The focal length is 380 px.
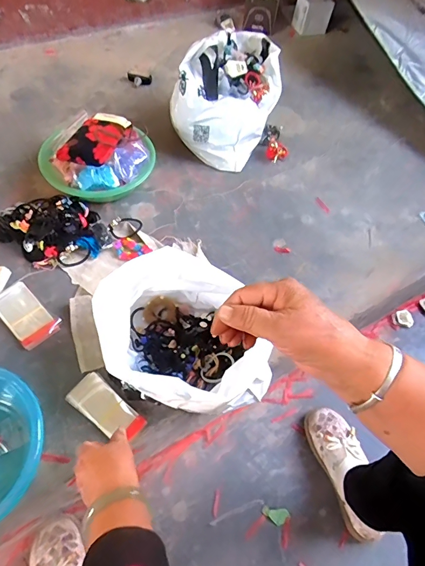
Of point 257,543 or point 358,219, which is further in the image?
point 358,219

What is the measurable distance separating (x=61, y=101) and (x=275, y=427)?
3.383 ft

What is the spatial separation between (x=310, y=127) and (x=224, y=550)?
103.6 cm

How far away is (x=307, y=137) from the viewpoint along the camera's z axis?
3.431 ft

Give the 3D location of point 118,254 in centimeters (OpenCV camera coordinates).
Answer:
(-19.0, -5.8, 75.8)

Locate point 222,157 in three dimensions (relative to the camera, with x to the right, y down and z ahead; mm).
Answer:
(24, -305, 907)

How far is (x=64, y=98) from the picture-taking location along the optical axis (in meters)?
1.066

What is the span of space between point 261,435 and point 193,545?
23.3 cm

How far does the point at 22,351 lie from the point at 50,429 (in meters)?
0.140

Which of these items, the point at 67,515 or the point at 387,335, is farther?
the point at 387,335

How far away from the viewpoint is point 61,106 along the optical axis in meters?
1.052

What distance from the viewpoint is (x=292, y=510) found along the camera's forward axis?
722 mm

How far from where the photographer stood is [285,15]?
144.6 centimetres

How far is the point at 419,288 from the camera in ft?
2.757

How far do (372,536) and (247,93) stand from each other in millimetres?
970

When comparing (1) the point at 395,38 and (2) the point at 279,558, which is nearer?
(2) the point at 279,558

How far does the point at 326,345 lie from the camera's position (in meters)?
0.288

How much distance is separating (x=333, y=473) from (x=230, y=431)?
210 millimetres

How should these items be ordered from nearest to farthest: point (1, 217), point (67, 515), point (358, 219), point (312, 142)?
point (67, 515) → point (1, 217) → point (358, 219) → point (312, 142)

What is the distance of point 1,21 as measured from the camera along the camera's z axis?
109.5 centimetres

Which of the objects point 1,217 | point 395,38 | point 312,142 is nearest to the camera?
point 1,217

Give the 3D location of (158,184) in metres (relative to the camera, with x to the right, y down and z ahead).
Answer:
(-0.128, -0.233, 0.887)

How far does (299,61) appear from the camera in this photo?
1299 millimetres
